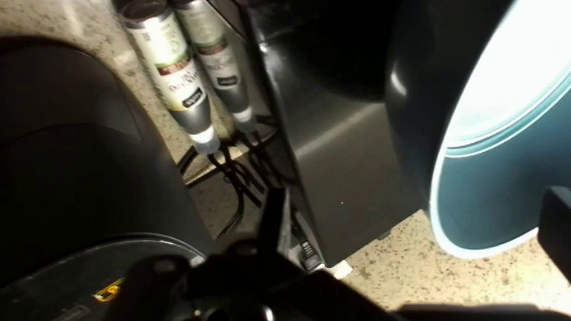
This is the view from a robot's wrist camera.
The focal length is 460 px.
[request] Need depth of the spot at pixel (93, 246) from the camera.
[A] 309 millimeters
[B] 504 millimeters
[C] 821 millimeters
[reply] A
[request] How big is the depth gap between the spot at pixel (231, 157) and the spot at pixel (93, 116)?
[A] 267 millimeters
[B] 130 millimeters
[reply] A
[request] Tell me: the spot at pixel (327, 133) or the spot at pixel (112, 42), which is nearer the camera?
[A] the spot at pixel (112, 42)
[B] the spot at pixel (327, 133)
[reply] B
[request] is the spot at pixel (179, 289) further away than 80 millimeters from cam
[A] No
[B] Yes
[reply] B
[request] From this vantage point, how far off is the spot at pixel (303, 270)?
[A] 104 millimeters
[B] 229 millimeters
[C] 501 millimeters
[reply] A
